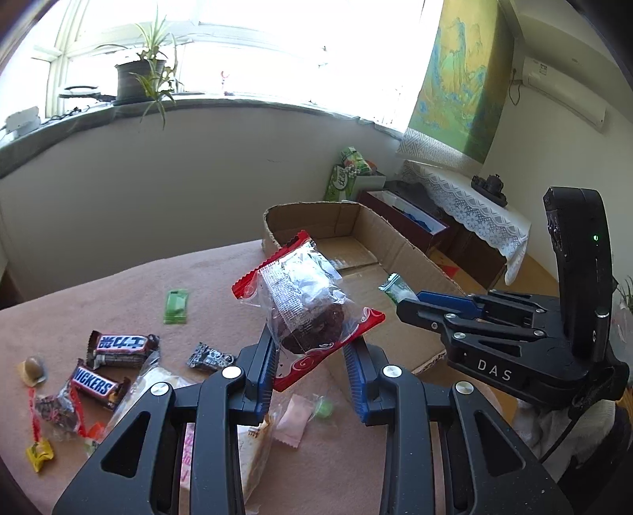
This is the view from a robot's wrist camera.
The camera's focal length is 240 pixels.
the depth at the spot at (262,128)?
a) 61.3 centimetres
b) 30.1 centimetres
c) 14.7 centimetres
a)
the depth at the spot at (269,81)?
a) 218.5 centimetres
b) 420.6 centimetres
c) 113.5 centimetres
c)
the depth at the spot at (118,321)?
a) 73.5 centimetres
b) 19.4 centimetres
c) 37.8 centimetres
b)
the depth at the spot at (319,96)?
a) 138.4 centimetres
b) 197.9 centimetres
a)
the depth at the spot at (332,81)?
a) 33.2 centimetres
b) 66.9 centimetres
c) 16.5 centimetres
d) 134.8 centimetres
d)
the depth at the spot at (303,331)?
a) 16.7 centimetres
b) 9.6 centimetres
b)
